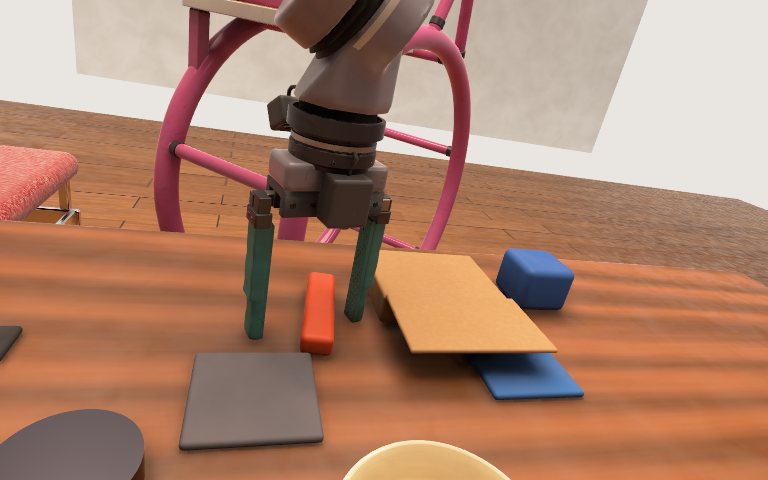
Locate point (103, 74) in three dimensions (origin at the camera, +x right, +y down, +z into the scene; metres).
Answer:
(-3.254, -1.920, 5.339)

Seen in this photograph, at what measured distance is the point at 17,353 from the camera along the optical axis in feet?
1.008

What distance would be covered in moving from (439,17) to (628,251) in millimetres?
2753

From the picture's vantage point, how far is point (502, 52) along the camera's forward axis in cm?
635.9

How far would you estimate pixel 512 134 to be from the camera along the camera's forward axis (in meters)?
6.928

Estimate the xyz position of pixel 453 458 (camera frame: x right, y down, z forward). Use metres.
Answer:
(0.038, 0.119, 0.251)

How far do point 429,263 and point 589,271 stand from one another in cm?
27.7

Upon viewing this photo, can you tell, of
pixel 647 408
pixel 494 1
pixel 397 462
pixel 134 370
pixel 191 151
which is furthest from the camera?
pixel 494 1

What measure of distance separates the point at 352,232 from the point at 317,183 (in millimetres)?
2233

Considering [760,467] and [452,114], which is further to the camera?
[452,114]

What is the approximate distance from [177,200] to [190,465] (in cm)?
81.3

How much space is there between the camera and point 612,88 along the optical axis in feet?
22.978

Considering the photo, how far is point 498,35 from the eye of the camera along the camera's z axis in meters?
6.246

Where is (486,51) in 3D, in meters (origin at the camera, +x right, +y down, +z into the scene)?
(1.403, -2.580, 6.299)

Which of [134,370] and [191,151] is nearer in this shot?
[134,370]

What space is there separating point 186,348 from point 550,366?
11.78 inches

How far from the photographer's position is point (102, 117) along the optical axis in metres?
3.749

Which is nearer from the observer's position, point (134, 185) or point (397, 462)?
point (397, 462)

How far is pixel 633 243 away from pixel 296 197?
3.579m

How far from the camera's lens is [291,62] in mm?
5768

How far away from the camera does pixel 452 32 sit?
6.083m

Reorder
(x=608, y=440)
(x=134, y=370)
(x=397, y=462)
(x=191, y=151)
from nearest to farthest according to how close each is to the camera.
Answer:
1. (x=397, y=462)
2. (x=134, y=370)
3. (x=608, y=440)
4. (x=191, y=151)

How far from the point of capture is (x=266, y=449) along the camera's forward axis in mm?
276
